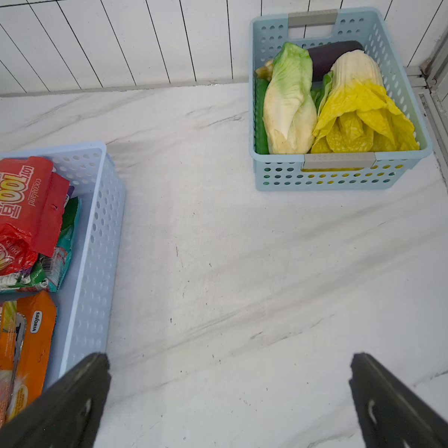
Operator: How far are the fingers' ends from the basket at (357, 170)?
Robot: I'd put it at 0.297 m.
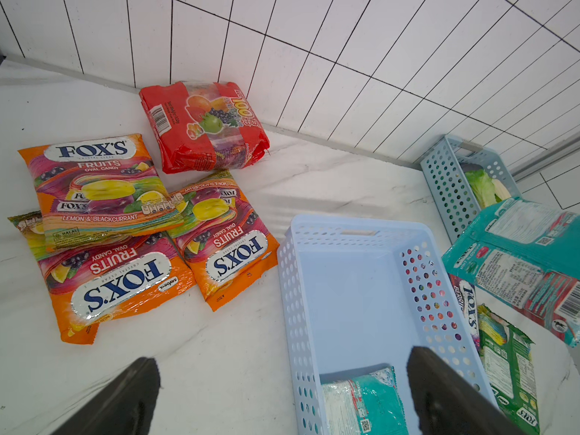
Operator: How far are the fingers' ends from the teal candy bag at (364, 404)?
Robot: I'd put it at 0.036 m.
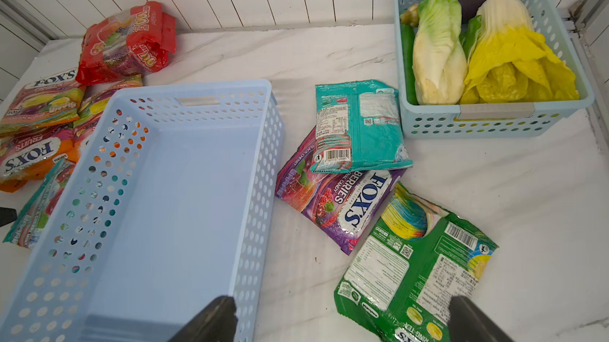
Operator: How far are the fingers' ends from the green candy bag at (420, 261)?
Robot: I'd put it at 0.220 m.
